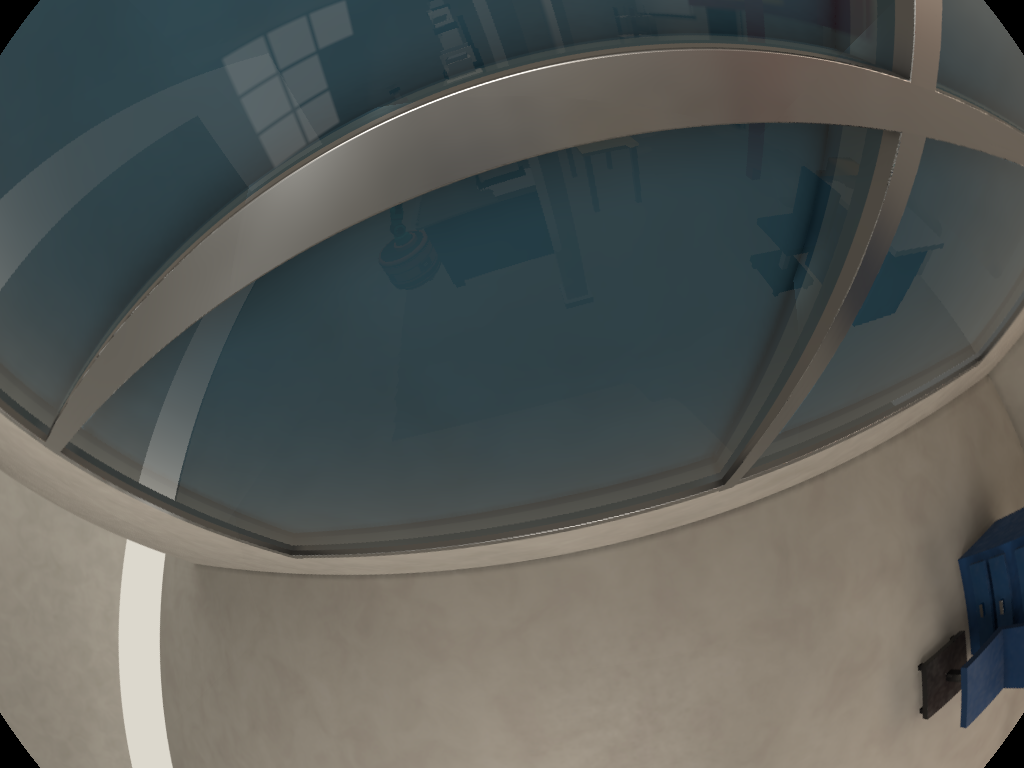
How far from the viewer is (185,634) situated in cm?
219.0

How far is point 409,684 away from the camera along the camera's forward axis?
5.639 ft

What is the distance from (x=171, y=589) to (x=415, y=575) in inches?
146.81

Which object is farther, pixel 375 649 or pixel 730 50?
pixel 375 649

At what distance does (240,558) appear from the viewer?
184.5 centimetres

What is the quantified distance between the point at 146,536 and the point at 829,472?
4.78 metres

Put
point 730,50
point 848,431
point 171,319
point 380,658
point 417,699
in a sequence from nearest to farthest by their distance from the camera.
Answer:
point 730,50
point 171,319
point 848,431
point 417,699
point 380,658

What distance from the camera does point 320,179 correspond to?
0.531ft

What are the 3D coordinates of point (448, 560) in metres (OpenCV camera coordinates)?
(-0.332, 0.921, 1.745)

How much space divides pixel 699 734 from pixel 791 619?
0.82 m

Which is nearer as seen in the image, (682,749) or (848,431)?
(848,431)

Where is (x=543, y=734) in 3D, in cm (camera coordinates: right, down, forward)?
(17.7, 197.3, 138.9)

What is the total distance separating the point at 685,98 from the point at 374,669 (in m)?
2.85

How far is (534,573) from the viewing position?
1.96m

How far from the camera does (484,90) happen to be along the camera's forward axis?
0.14 m

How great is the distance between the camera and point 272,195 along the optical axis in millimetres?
161

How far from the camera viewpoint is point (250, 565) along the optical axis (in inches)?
83.90

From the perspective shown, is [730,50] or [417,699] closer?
[730,50]

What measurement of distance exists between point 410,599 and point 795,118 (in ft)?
8.59

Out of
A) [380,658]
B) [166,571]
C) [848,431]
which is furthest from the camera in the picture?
[166,571]

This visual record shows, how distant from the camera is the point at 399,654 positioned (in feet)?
6.07

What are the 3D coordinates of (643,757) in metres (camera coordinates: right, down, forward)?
(0.718, 2.039, 1.157)

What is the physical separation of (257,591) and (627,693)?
3.02 m
